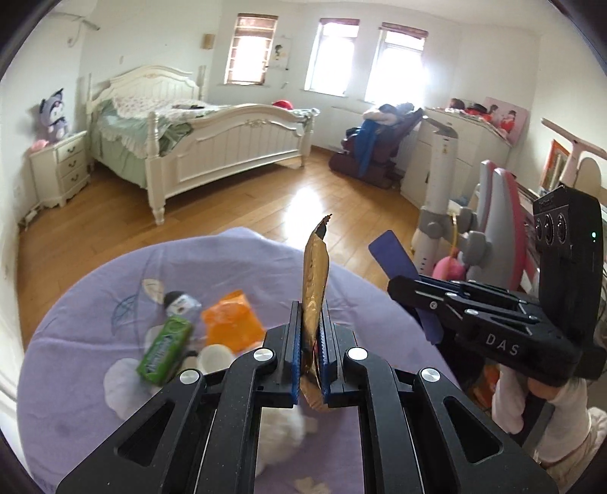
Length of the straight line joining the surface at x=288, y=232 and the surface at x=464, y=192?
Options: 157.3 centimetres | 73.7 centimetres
157.3 centimetres
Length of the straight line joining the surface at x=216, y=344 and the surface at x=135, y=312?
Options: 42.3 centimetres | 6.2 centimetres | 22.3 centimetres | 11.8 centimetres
11.8 centimetres
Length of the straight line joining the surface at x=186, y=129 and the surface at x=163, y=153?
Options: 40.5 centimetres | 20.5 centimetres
20.5 centimetres
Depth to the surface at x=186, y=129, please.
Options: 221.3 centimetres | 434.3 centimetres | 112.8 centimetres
112.8 centimetres
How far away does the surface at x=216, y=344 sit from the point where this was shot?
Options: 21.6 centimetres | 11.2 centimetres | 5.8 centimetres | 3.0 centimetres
21.6 centimetres
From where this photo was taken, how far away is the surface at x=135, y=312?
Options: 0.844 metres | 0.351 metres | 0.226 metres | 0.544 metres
0.226 metres
